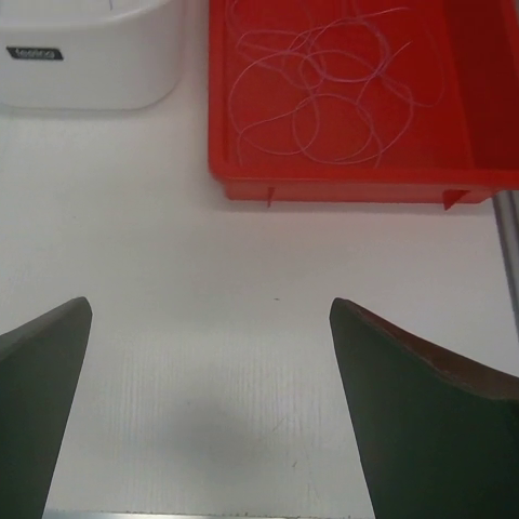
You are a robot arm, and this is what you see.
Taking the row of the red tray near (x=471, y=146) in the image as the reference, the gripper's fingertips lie below it.
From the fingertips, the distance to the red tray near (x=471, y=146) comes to 16.3 in.
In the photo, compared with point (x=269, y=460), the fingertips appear higher.
